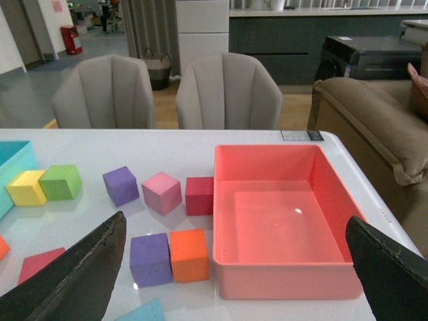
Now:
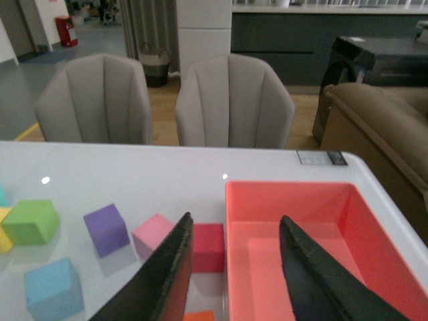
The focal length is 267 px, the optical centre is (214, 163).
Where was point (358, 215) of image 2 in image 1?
[321, 168]
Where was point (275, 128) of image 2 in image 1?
[265, 116]
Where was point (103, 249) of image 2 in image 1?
[119, 199]
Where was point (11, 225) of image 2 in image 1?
[46, 181]
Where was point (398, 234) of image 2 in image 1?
[359, 188]
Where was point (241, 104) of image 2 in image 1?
[234, 96]
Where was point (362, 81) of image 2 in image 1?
[349, 76]
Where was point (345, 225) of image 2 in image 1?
[313, 179]
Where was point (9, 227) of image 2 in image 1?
[44, 183]
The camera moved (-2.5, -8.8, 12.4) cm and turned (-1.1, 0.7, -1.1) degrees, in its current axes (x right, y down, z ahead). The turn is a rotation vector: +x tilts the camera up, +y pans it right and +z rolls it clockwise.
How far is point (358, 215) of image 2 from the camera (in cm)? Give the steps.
Same point in image 1: (321, 168)
Lens distortion: small
Without the rotation = (321, 168) rotated by (1.1, -0.7, 1.1) degrees = (317, 165)
Parallax in y = 165 − 215 = -50 px
Pixels from centre = 165 − 163 = 2 px
Depth = (focal length × move down − pixels from centre × move ahead) ÷ parallax = (267 × (-8.8) − 2 × 12.4) ÷ (-50) = (-2349.6 − 24.8) ÷ (-50) = -2374.4 ÷ (-50) = 47.5 cm
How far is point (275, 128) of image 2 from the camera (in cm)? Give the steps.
Same point in image 1: (265, 116)
Lens distortion: small
Without the rotation = (265, 116) rotated by (1.1, -0.7, 1.1) degrees = (263, 112)
Parallax in y = 112 − 128 = -16 px
Pixels from centre = 112 − 163 = -51 px
Depth = (focal length × move down − pixels from centre × move ahead) ÷ parallax = (267 × (-8.8) − (-51) × 12.4) ÷ (-16) = (-2349.6 − (-632.4)) ÷ (-16) = -1717.2 ÷ (-16) = 107.3 cm
